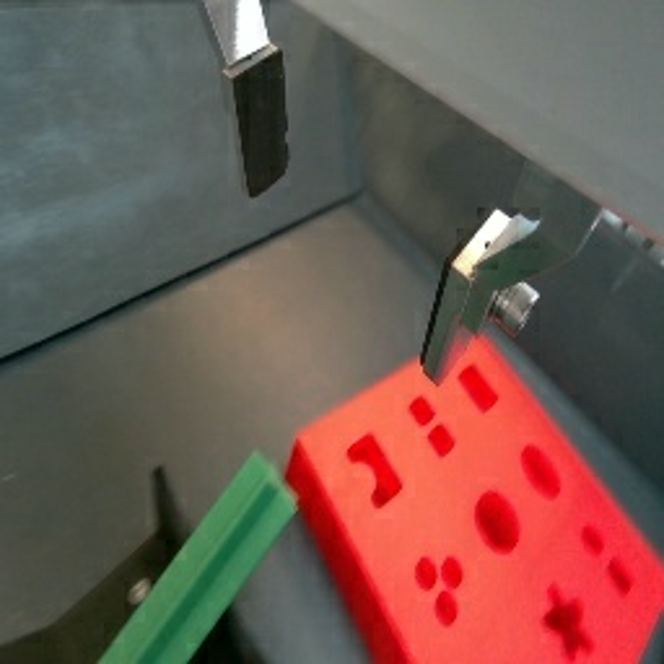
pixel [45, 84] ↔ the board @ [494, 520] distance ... 47 centimetres
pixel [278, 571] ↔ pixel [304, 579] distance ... 2 centimetres
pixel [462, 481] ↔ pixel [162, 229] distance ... 33 centimetres
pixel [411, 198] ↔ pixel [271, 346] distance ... 27 centimetres
